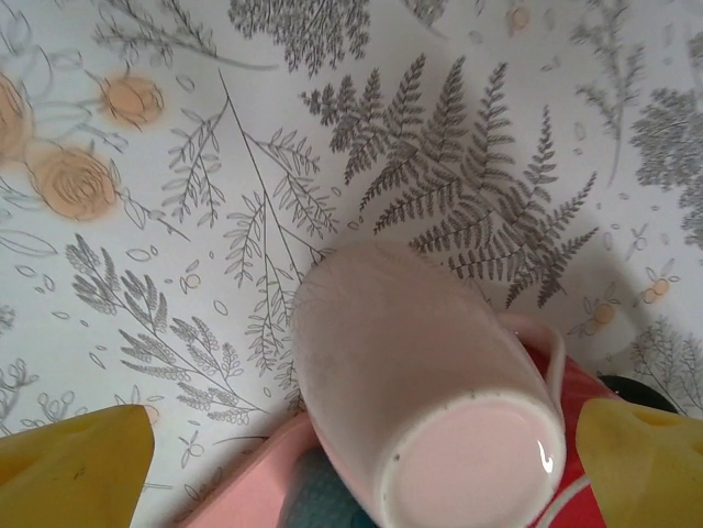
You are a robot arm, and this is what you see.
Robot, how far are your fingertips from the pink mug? 1.9 cm
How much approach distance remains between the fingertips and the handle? 10.2 cm
